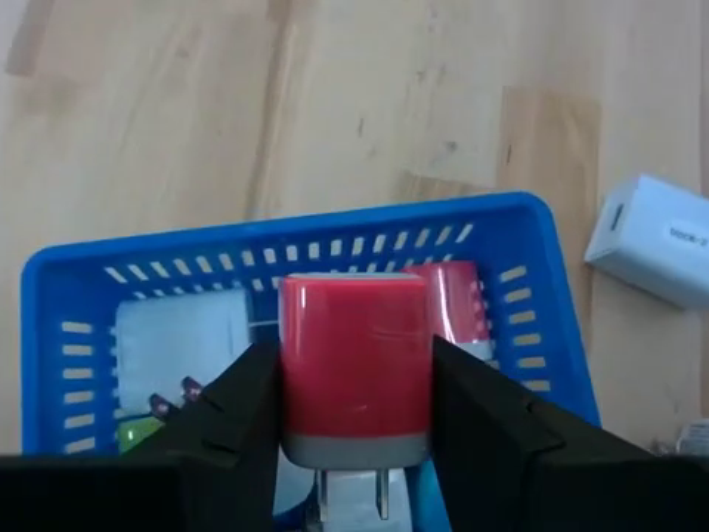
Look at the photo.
### how far apart pixel (426, 127) and pixel (610, 306)
Use millimetres. No need to be exact. Answer in JSON.
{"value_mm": 104}

### how far apart pixel (370, 104) and pixel (584, 293)
Use millimetres. No need to be exact. Answer in JSON.
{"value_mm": 117}

### how far apart pixel (200, 330) and pixel (152, 169)
Use millimetres. No need to be exact. Answer in JSON.
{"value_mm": 81}

